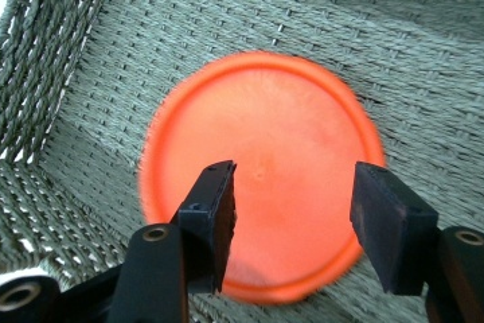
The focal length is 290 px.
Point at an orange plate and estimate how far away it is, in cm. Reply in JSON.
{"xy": [264, 111], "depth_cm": 18.4}
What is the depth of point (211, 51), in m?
0.223
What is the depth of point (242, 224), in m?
0.185
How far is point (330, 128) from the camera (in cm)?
16.8
